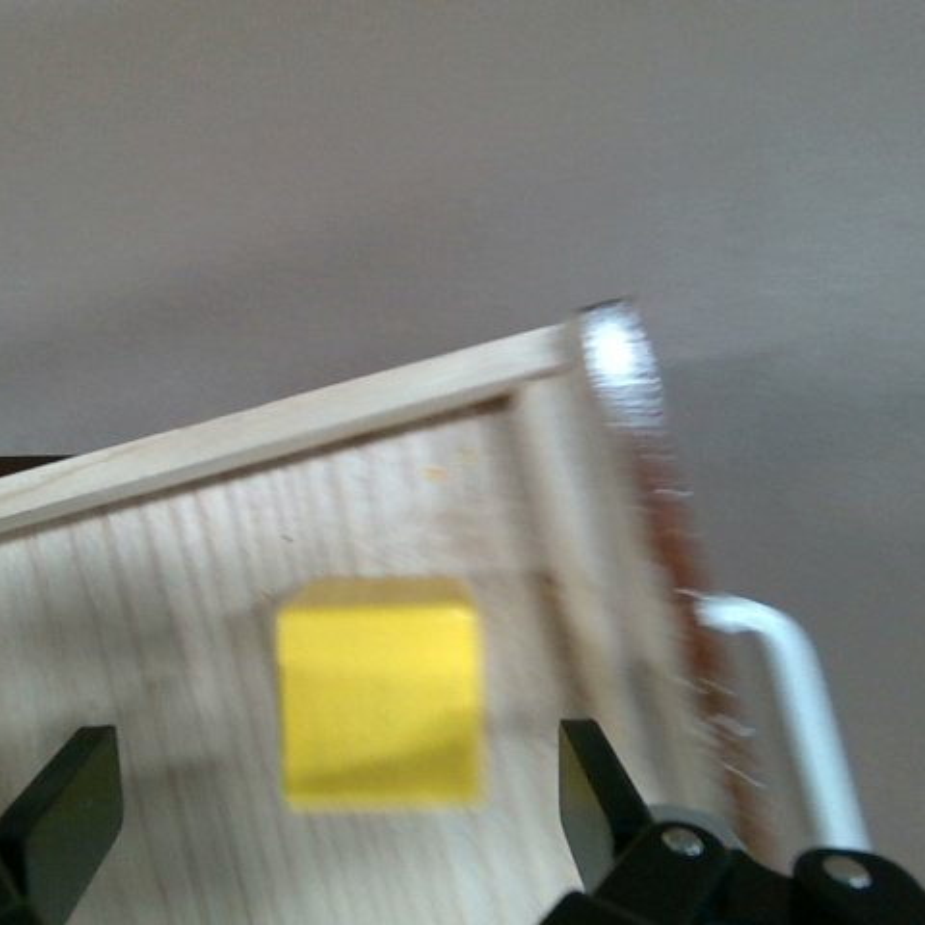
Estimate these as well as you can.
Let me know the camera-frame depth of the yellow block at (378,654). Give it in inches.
7.6
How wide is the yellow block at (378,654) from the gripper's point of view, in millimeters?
52
